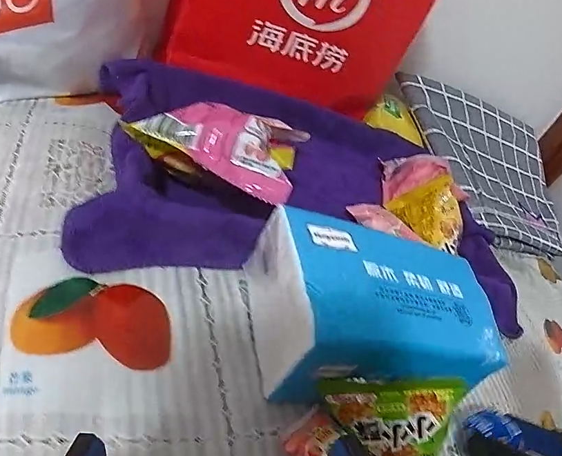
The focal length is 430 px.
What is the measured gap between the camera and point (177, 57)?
1.190 ft

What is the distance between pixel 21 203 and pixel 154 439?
164 mm

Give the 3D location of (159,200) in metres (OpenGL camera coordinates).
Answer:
(-0.063, 0.016, -0.218)

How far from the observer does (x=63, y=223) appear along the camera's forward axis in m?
0.201

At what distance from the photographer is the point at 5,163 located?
0.244 meters

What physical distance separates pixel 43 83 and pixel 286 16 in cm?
21.6

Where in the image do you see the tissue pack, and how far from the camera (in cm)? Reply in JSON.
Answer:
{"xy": [377, 296], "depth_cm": 20.3}

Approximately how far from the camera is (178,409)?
6.99 inches

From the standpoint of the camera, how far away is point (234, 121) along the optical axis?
9.71 inches

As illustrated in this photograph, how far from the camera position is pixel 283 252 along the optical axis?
214 mm

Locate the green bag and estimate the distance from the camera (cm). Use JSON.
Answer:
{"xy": [398, 428], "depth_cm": 18.3}

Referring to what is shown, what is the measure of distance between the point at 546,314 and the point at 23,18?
59.8 centimetres

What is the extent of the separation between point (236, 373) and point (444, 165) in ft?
1.009

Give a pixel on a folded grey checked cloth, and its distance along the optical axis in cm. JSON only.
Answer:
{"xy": [480, 152], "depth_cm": 55.4}

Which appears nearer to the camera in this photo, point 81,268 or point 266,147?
point 81,268

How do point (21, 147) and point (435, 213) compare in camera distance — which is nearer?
point (21, 147)

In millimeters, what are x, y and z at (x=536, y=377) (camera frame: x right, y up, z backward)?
(254, -124, -340)

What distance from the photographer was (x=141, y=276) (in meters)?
0.224

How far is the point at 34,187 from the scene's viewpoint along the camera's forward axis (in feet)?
0.781
